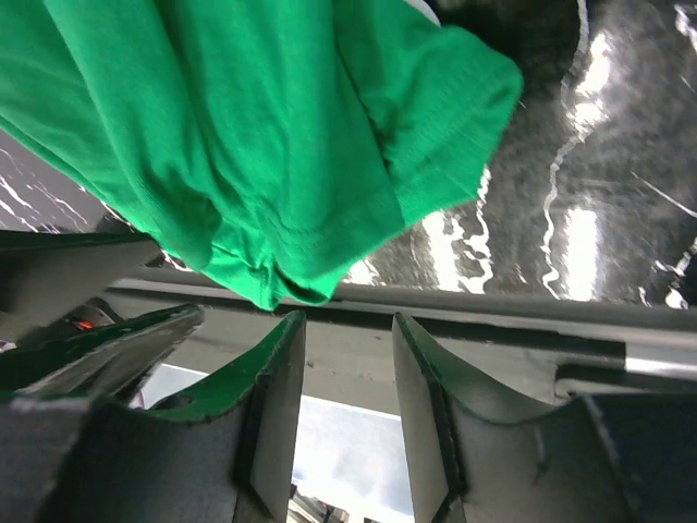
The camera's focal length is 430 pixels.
Work out how far point 515,193 is from the camera's viewpoint. Answer in mm.
170 mm.
Point 131,130 closer than 70 mm to the lens?
No.
What distance separates point 554,33 from the camera in mm?
126 mm.
I want to know how far point 435,155 is from the camera. Answer in mm.
156 mm.
Does the gap between the lens and point 477,158 exceed 100 mm?
Yes.
What is the distance between the camera and point 627,137 in mm?
140 mm.
I need the actual distance from point 515,193 to point 554,33, not the on-screen one. Answer in mm.
60 mm.
What depth would a depth sensor at the camera report for point 93,209 in mm?
304 mm.
